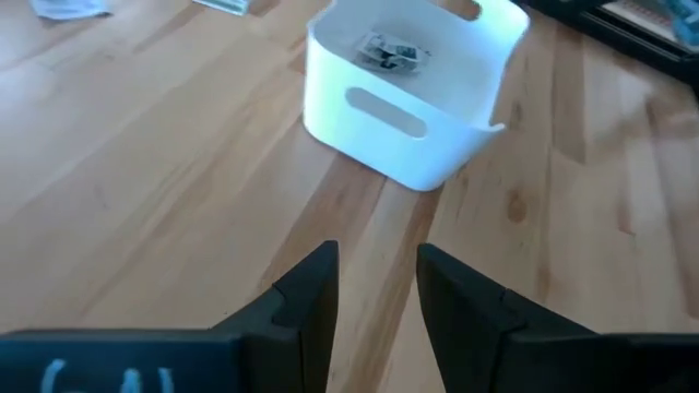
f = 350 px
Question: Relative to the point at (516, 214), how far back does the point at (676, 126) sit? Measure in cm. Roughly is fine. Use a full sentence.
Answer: The range offset of the point at (676, 126) beyond the point at (516, 214) is 16 cm.

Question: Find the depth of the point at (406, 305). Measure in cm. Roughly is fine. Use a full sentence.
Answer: Looking through the camera, the point at (406, 305) is about 23 cm away.

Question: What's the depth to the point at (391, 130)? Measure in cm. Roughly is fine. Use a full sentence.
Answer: The camera's distance to the point at (391, 130) comes out to 24 cm.

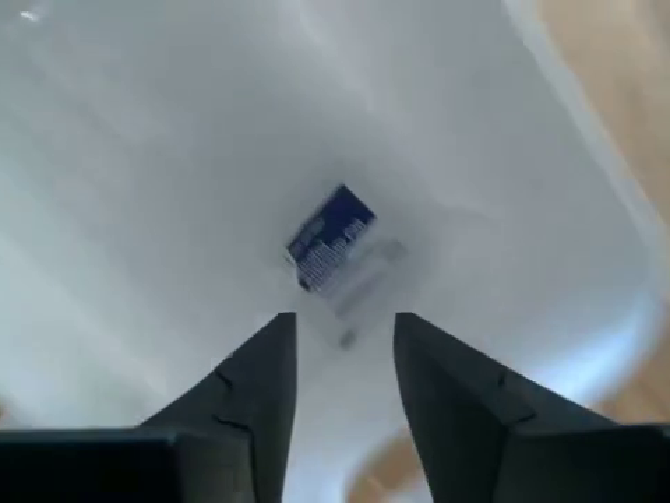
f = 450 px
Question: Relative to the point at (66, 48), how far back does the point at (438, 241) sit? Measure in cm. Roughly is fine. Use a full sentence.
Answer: The range offset of the point at (438, 241) beyond the point at (66, 48) is 4 cm.

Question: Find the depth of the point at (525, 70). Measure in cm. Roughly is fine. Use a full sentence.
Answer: Looking through the camera, the point at (525, 70) is about 18 cm away.

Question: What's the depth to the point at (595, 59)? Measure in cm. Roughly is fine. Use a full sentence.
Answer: The camera's distance to the point at (595, 59) comes out to 19 cm.

